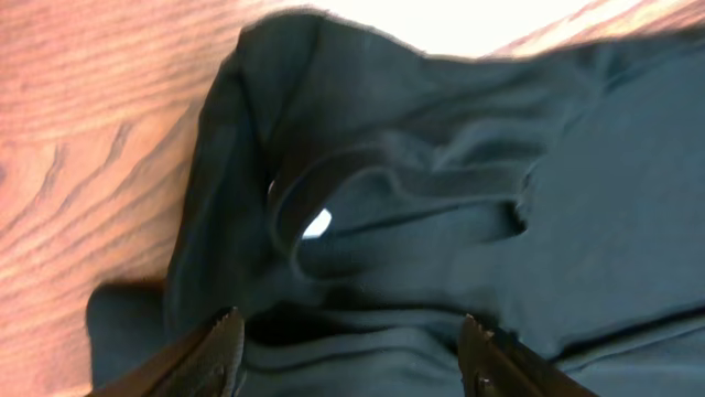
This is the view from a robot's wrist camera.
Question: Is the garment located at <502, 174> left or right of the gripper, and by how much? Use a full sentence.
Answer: The side offset from the fingertips to the garment located at <502, 174> works out to 7.6 centimeters right.

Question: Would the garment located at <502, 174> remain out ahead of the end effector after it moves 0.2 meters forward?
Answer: nope

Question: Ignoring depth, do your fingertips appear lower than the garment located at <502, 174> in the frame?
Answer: Yep.

